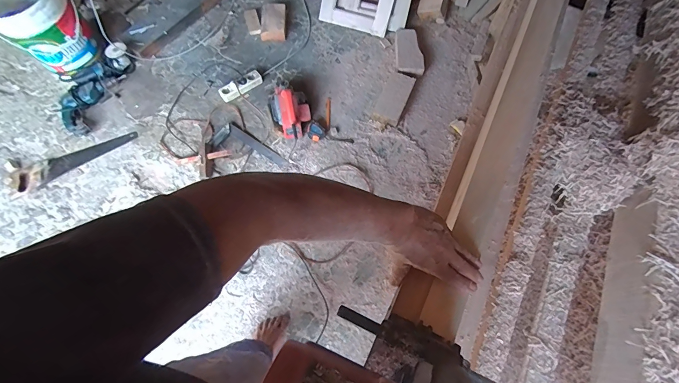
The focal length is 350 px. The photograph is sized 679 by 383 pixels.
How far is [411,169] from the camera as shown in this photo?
1.465m

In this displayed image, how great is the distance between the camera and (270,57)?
169.8 cm

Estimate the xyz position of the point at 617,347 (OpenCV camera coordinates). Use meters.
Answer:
(0.514, 0.288, 0.642)

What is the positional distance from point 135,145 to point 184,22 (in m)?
0.677

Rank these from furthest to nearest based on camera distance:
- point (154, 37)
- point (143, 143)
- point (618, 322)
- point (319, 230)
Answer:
point (154, 37) → point (143, 143) → point (618, 322) → point (319, 230)

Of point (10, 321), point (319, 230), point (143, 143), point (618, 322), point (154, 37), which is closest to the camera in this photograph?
point (10, 321)

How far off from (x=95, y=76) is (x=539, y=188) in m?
1.755

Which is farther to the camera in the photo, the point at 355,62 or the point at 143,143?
the point at 355,62

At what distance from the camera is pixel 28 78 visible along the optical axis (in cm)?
150.8

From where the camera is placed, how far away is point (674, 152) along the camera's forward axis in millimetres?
680

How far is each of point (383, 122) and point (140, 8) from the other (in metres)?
1.406

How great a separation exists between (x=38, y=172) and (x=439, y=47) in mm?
1890

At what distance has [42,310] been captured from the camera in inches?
7.56

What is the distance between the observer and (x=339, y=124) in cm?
154.9

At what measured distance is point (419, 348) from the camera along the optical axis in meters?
0.468

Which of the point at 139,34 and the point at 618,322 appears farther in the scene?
the point at 139,34

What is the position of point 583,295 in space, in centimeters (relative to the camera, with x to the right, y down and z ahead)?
(70.7, 30.1, 100.6)

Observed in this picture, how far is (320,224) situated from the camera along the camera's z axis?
334 mm

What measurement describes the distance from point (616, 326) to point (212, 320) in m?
1.158

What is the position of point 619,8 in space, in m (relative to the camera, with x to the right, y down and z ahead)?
(0.840, -0.548, 1.044)

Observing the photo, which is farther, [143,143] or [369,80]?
[369,80]

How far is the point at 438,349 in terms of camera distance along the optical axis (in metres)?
0.452

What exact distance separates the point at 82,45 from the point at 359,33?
48.79 inches
